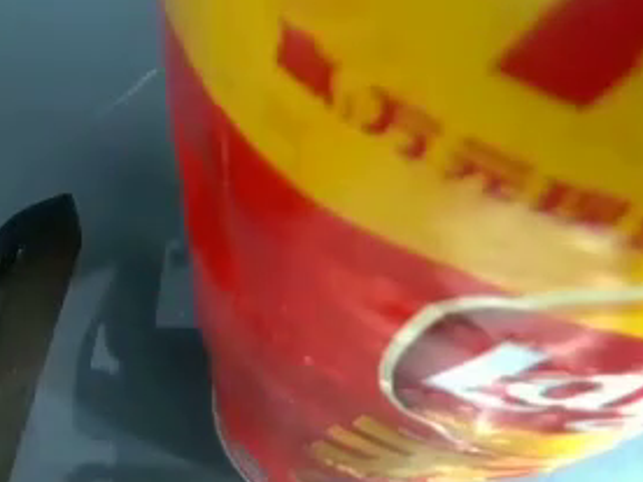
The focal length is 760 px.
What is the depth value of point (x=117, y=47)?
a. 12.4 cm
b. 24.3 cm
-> b.
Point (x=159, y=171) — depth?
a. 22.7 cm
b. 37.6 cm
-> a.
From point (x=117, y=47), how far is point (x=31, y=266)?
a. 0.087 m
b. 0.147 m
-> b.
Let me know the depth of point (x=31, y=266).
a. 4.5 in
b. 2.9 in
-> a.
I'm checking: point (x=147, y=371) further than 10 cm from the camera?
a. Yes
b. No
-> a.
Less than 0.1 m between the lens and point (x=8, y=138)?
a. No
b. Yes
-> a.
